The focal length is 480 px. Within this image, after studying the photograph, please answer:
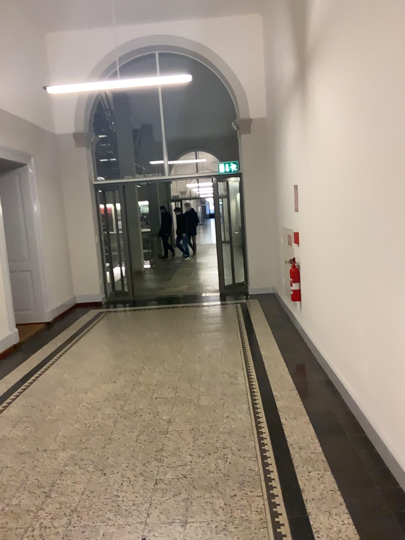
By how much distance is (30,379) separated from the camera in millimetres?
4587

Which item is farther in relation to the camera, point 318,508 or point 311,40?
point 311,40

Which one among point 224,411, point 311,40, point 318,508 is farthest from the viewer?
point 311,40

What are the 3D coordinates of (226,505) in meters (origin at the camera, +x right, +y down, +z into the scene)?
(0.12, 1.22, 2.49)

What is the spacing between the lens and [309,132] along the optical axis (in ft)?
14.5

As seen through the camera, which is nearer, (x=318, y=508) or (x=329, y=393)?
(x=318, y=508)

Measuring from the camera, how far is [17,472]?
2.95 metres

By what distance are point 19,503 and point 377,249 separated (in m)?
2.43

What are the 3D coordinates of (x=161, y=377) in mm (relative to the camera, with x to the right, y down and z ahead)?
(-387, 1009, 4485)

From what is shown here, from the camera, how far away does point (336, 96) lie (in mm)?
3343

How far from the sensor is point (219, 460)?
292 cm

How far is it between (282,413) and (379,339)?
1.08 meters

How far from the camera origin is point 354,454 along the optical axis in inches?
113

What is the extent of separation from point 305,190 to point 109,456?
318 cm

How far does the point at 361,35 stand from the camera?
8.89 ft

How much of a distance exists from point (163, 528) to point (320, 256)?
8.82ft

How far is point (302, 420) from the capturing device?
11.1ft

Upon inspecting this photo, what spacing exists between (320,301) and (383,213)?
6.26ft

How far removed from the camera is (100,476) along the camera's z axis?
9.32 feet

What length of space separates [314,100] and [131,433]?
3079mm

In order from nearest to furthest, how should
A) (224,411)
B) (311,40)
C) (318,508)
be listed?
(318,508)
(224,411)
(311,40)

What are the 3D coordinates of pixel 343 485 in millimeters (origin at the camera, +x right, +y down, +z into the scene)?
(756, 1156, 2583)
